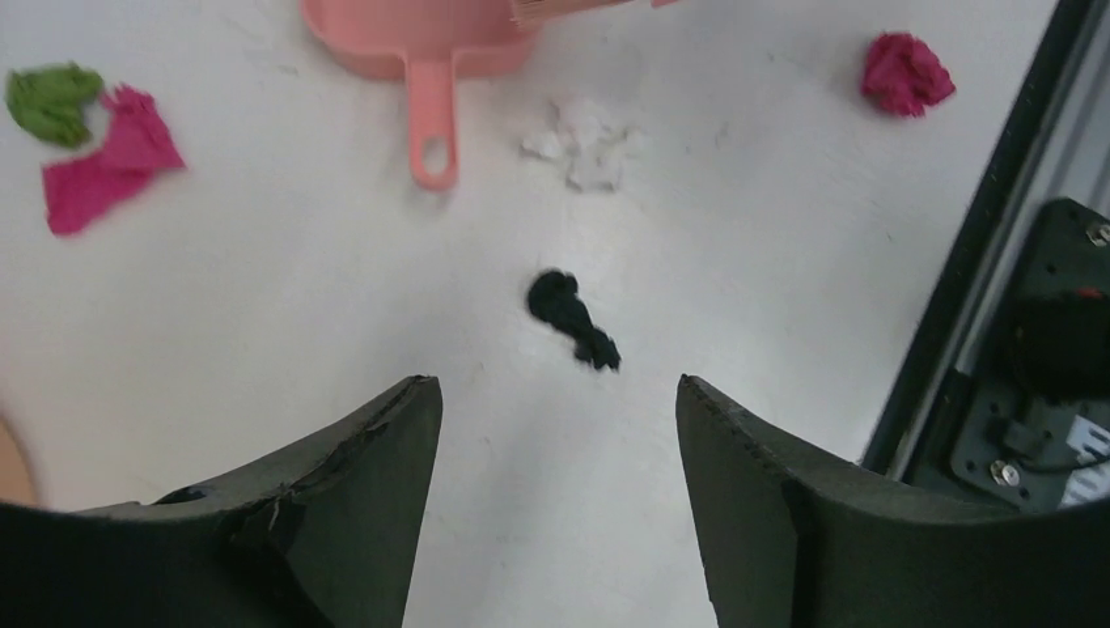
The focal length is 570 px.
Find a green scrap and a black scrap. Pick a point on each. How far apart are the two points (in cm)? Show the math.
Green scrap: at (53, 102), depth ≈ 29.7 cm
Black scrap: at (572, 314), depth ≈ 32.6 cm
Offset in the image plane ≈ 29.7 cm
Depth offset = 32.6 - 29.7 = 2.9 cm
Straight-line distance = sqrt(offset in the image plane^2 + depth offset^2) = sqrt(29.7^2 + 2.9^2) = 29.8 cm
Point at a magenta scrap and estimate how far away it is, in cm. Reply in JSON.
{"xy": [111, 164], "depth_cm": 30.5}
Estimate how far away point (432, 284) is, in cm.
33.0
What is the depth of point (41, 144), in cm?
31.1
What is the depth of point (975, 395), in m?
0.356
